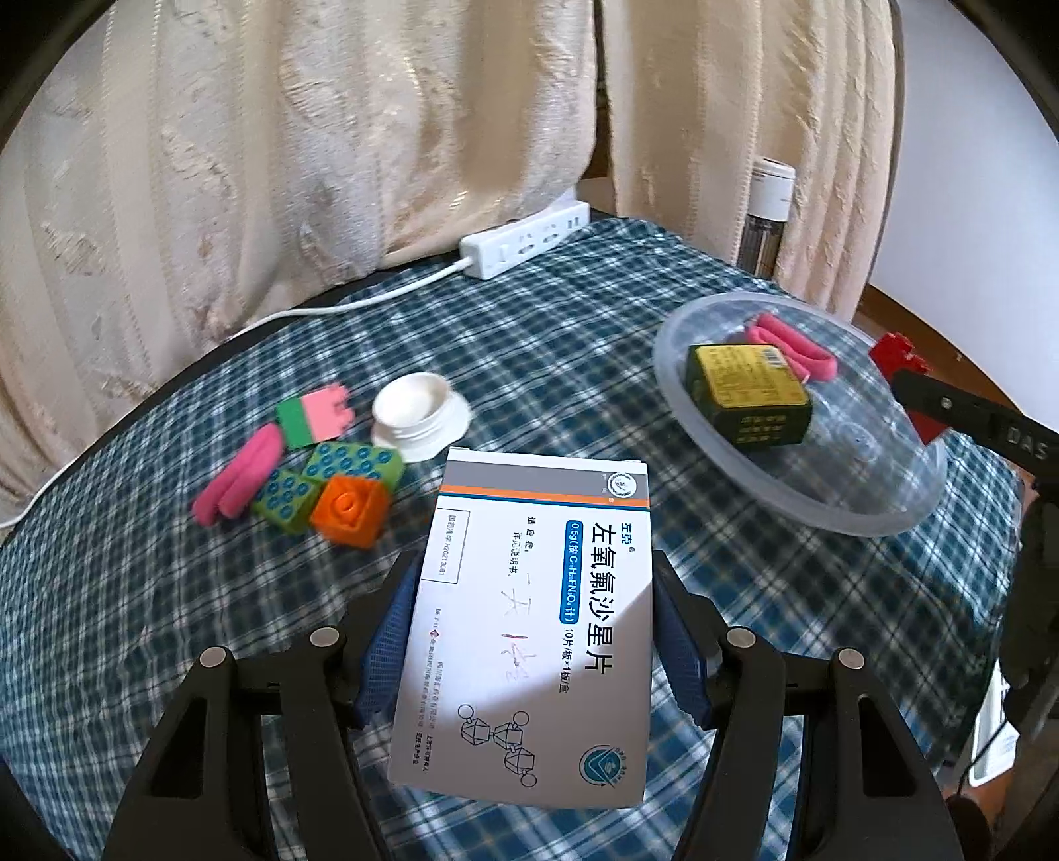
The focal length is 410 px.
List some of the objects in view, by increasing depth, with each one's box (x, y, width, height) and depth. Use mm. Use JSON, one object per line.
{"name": "orange toy block", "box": [310, 475, 80, 74], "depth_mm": 189}
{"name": "pink toy block", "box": [192, 423, 92, 104], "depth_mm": 191}
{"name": "yellow green box", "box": [685, 344, 127, 106], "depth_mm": 200}
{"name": "clear plastic bowl", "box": [653, 293, 294, 243], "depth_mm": 203}
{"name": "green toy block", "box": [251, 469, 72, 65], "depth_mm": 203}
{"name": "green toy block", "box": [302, 441, 102, 52], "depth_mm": 221}
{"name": "green toy block", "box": [276, 397, 38, 52], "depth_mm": 225}
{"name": "pink toy block", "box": [300, 383, 55, 59], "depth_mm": 230}
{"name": "white plastic cup", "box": [372, 372, 81, 71], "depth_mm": 244}
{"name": "white power strip", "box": [459, 201, 131, 78], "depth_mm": 376}
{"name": "bottle with white lid", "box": [737, 156, 59, 123], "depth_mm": 446}

